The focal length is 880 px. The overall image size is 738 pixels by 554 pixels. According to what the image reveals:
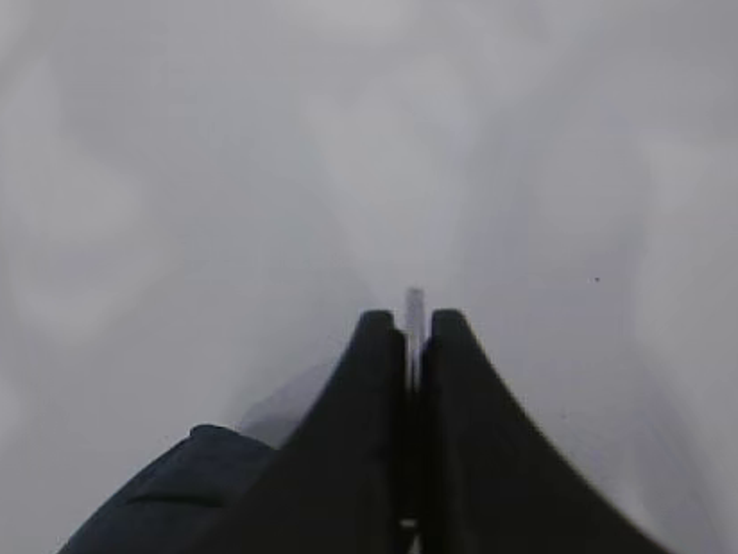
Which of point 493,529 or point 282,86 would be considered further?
point 282,86

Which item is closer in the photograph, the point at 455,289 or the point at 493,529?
the point at 493,529

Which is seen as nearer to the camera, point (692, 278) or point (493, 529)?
point (493, 529)

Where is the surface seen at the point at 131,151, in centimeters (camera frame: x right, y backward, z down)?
(-8.0, -29.8, -4.2)

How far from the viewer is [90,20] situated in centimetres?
31.3

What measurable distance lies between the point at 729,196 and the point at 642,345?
46 mm

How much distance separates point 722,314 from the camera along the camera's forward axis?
0.734 ft

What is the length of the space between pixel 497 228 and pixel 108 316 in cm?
12.9

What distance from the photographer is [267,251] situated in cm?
27.4

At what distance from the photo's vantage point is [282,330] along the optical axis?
0.882ft

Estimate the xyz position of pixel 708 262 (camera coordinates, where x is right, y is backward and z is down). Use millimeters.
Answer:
(89, -226, -4)

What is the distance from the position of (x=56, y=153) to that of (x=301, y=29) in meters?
0.097

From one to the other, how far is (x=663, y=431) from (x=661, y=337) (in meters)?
0.023

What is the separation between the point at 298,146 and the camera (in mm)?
277

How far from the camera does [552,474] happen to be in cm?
8.1

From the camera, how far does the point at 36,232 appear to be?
1.004 ft

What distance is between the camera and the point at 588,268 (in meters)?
0.237

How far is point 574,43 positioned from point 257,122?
104mm

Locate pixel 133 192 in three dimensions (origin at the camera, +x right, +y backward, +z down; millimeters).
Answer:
(-78, -295, -28)

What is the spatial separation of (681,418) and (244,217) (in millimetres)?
141

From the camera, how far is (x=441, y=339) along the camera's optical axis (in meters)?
0.107
